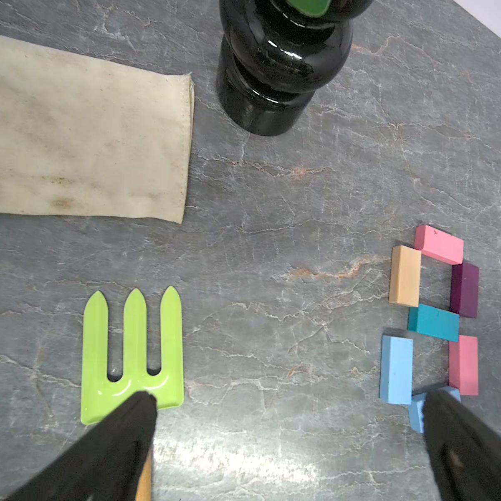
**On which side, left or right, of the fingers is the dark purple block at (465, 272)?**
Right.

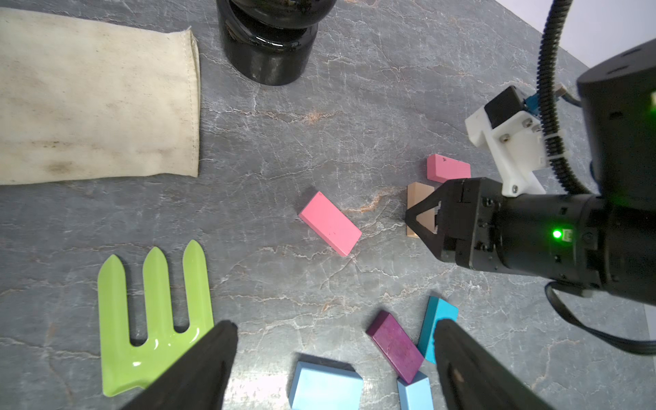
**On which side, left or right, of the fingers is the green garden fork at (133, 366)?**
Left.

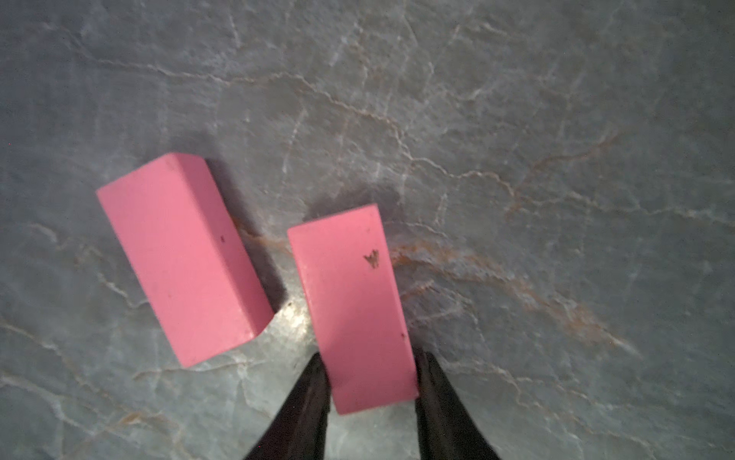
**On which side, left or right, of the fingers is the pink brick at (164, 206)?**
Left.

